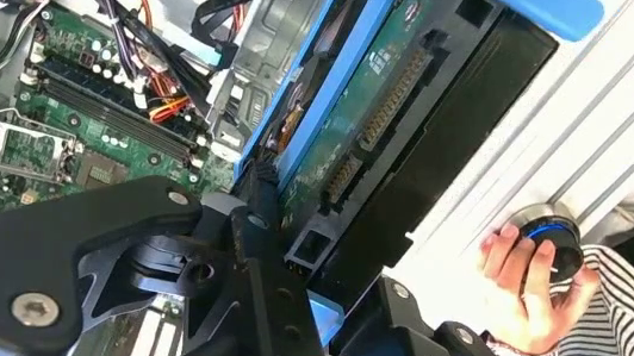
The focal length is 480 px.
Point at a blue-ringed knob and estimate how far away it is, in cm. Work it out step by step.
Position in the image: (551, 241)
Edges: (531, 206), (577, 270)
Span in the image = sqrt((577 - 531)**2 + (270 - 206)**2) = 79 px
Physical span ~ 7.1 cm
Depth = focal length * physical span / span in the image = 480 * 7.1 / 79 = 43.1 cm
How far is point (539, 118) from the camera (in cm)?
41.5
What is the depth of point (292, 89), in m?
0.177
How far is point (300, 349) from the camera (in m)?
0.078
